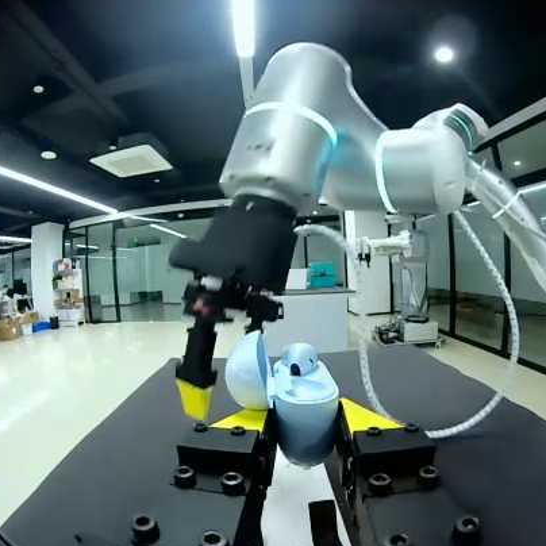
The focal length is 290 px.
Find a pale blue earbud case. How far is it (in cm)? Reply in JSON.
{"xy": [307, 418], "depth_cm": 9.8}
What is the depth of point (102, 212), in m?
4.550
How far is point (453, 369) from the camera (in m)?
0.567
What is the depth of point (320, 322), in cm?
269.3
